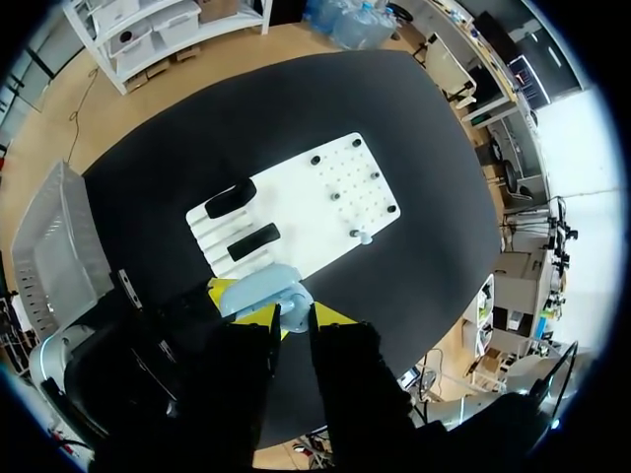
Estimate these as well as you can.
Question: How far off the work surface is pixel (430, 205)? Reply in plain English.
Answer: It's 0.000 m up.

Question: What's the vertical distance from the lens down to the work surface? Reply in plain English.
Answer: The camera is at 0.284 m.

